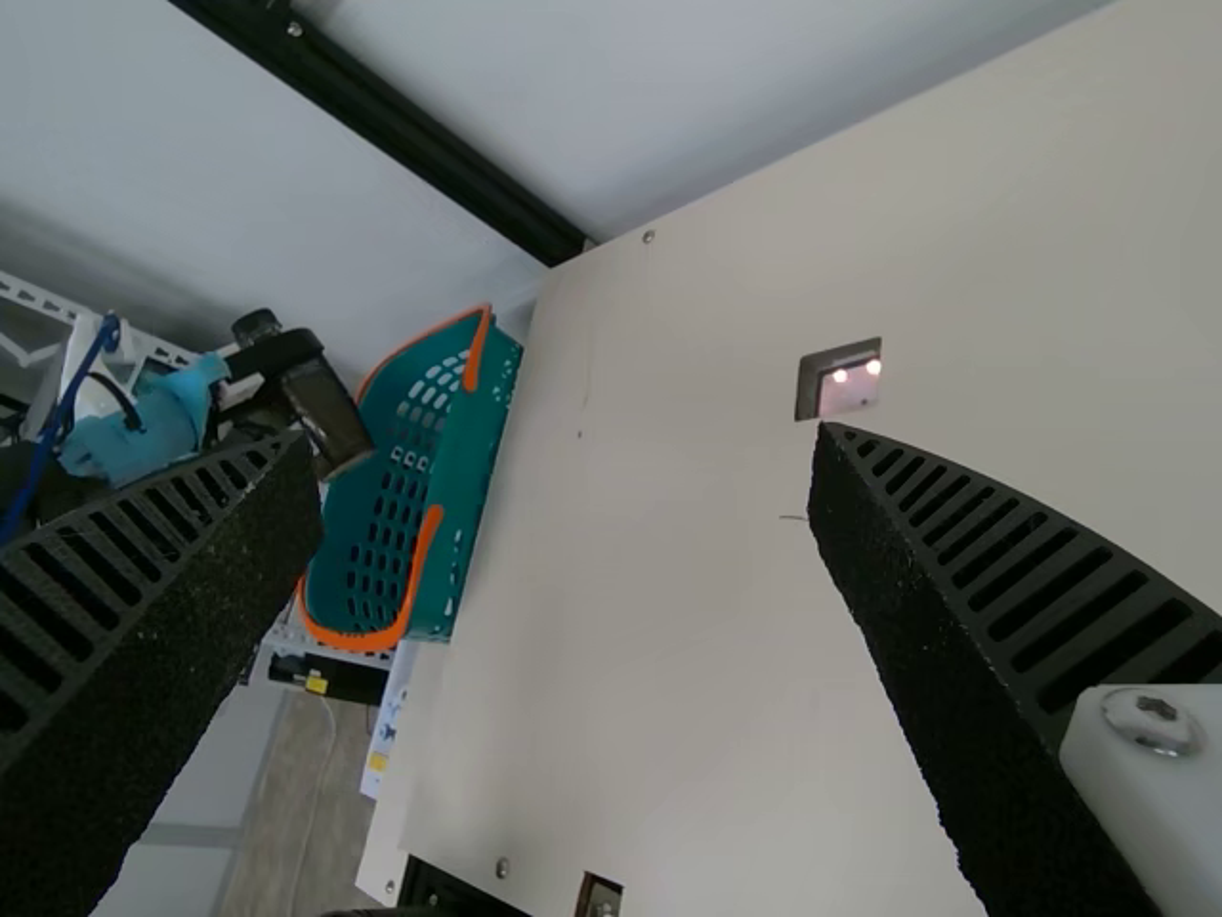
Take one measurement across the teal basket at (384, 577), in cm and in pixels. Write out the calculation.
Real size ≈ 38.7 cm
Opposite edges: (362, 653), (463, 314)
Size in the image = √((463 - 362)² + (653 - 314)²) = 354 px
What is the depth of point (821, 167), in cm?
58.7
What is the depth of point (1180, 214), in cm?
38.1
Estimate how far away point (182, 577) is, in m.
0.082
